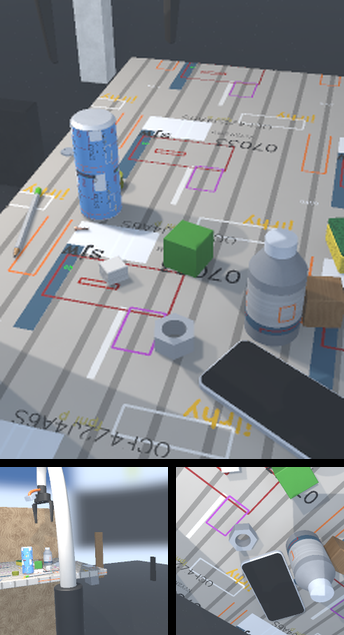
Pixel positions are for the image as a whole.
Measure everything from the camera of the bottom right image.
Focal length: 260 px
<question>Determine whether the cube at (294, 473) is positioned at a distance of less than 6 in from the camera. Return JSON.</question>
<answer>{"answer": false}</answer>
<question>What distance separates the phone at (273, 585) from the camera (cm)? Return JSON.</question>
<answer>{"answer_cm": 47.9}</answer>
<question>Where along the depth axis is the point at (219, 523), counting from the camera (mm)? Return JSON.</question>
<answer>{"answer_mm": 408}</answer>
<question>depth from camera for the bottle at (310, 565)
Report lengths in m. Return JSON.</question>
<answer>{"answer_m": 0.360}</answer>
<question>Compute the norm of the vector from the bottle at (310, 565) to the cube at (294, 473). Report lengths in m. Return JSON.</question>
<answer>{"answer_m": 0.123}</answer>
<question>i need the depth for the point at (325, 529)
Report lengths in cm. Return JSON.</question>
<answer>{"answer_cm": 42.8}</answer>
